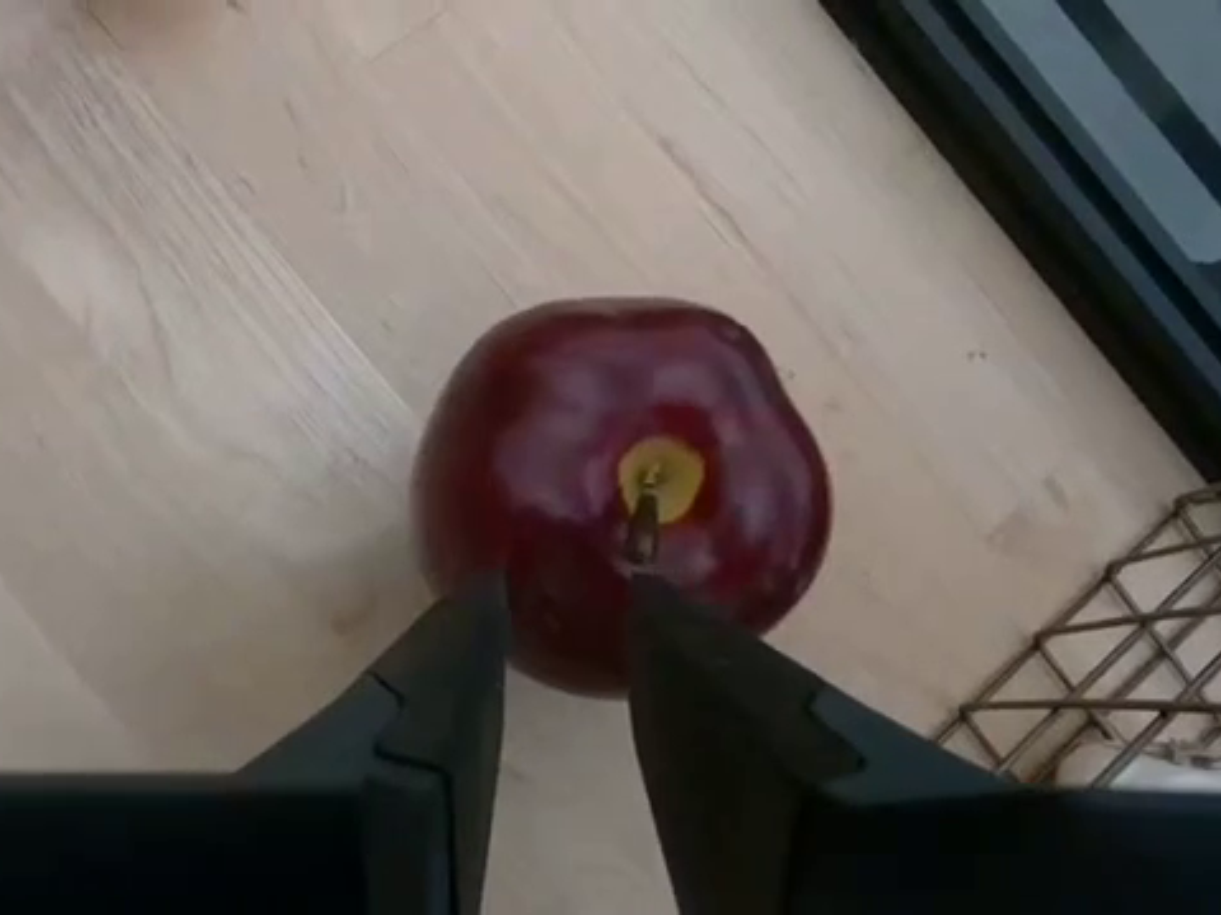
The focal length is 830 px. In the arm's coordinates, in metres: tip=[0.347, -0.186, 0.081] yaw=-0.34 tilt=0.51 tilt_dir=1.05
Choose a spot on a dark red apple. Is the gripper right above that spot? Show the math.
Dark red apple: pixel (619, 484)
Where the gripper would land: (558, 599)
Error right in the image ≈ 0.008 m
Error up in the image ≈ 0.017 m
Image right, in the arm's axes = (cos(yaw), sin(yaw)) = (cos(-0.34), sin(-0.34)) = (0.943, -0.333)
Image up, in the arm's axes = (-sin(yaw), cos(yaw)) = (0.333, 0.943)
Move = error right · image right + error up · image up = 0.008 · (0.943, -0.333) + 0.017 · (0.333, 0.943) = (0.013, 0.013) m
Target = tip + move = (0.347, -0.186) + (0.013, 0.013) = (0.360, -0.173) m
Length of the move = √(0.013² + 0.013²) = 0.018 m
Lined up (within 0.02 m)? 0.018 < 0.02, so yes
